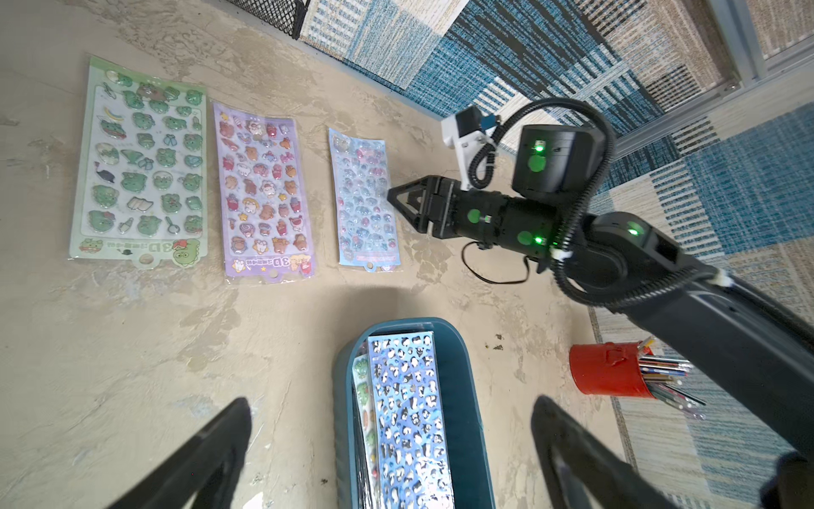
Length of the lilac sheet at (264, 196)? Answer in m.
around 0.197 meters
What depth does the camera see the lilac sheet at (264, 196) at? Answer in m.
About 0.330 meters.
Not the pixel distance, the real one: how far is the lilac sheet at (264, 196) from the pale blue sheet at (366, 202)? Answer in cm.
Estimated: 13.3 centimeters.
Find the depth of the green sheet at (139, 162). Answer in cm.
27.2 centimeters, roughly.
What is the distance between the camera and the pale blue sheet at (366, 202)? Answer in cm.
I'd estimate 40.4 centimeters.
